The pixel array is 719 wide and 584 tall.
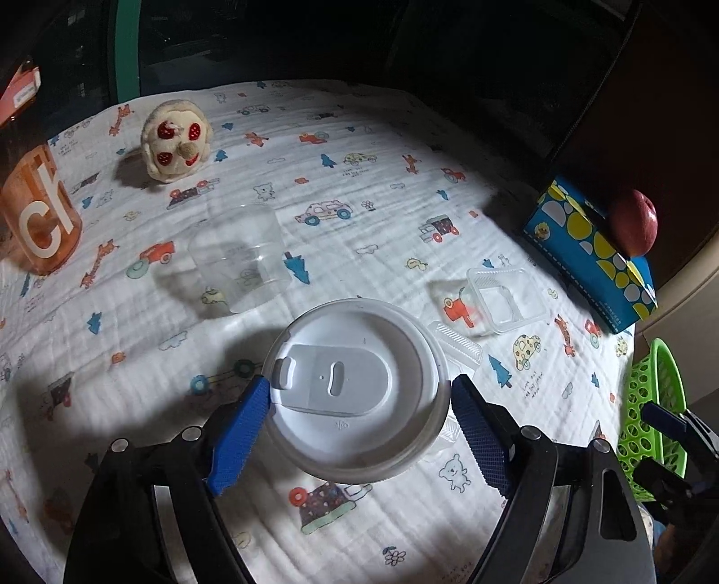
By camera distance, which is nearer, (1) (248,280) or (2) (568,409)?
(1) (248,280)

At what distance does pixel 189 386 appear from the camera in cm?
14.1

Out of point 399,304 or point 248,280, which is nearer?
point 248,280

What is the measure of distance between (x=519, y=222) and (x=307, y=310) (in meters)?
0.324

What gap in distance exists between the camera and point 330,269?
8.32 inches

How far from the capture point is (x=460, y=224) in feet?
0.942

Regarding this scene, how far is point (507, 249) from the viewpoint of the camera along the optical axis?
0.289m

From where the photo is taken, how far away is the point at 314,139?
0.316m

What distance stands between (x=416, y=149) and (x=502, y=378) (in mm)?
343

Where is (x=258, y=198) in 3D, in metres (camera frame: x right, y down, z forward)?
(-0.095, -0.101, 0.235)

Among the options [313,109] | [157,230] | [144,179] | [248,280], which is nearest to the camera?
[248,280]

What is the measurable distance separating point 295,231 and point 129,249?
0.153 metres

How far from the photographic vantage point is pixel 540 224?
0.289m

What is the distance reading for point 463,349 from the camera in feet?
0.554

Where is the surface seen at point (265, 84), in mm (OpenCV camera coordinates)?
(-170, -402, 362)

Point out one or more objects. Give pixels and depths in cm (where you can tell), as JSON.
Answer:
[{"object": "clear cup", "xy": [238, 256]}, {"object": "plush toy", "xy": [175, 139], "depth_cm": 17.9}, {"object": "white cup lid", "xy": [355, 391], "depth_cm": 11.2}]

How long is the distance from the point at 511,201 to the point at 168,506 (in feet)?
1.695

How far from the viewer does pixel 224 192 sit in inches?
9.05
